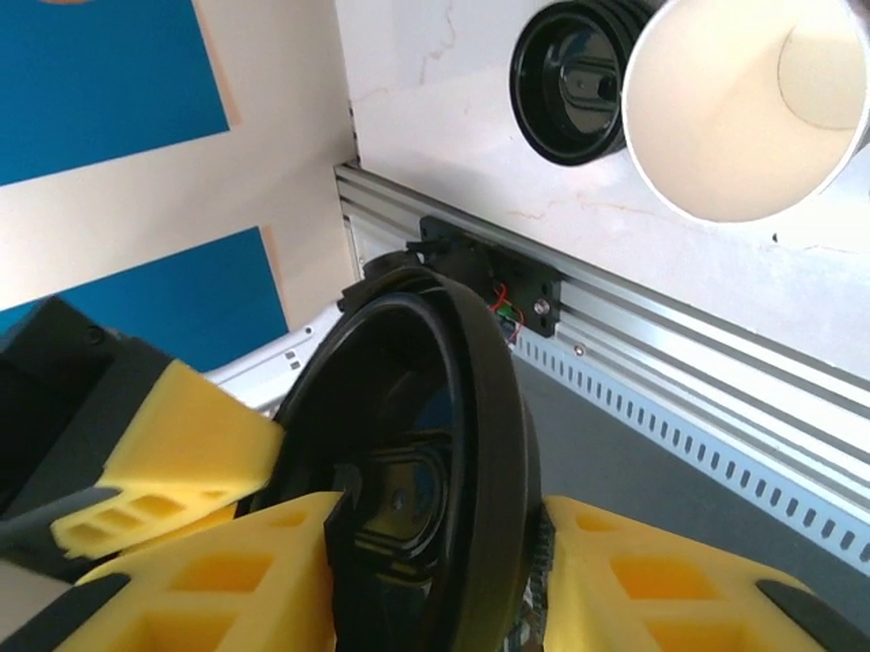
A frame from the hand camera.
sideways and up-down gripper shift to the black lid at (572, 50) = Right by 7.8 cm, then up by 7.7 cm.
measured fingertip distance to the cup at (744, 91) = 26.4 cm.
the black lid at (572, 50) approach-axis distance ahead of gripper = 28.3 cm.
